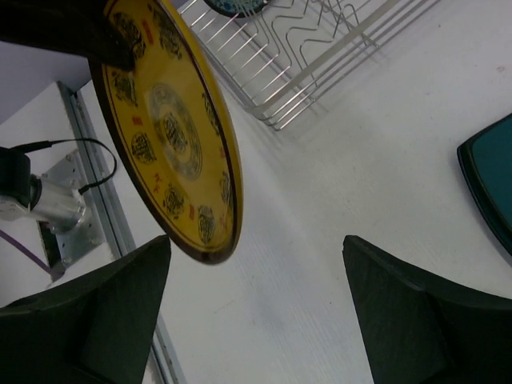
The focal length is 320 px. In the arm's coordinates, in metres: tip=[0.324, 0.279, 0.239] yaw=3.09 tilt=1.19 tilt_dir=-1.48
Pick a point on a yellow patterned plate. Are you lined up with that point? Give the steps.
Yellow patterned plate: pixel (168, 119)
Spot straight below the gripper: (327, 276)
Error right in the image ~ -0.055 m
Error up in the image ~ 0.078 m
Image right, in the arm's axes = (cos(yaw), sin(yaw)) = (cos(3.09), sin(3.09)) = (-0.999, 0.052)
Image up, in the arm's axes = (-sin(yaw), cos(yaw)) = (-0.052, -0.999)
Move = error right * image right + error up * image up = -0.055 * (-0.999, 0.052) + 0.078 * (-0.052, -0.999) = (0.051, -0.081) m
Goal = tip + move = (0.324, 0.279) + (0.051, -0.081) = (0.375, 0.198) m
Distance to move = sqrt(0.051**2 + (-0.081)**2) = 0.096 m
Lined up (within 0.02 m)? 0.096 >= 0.02, so no
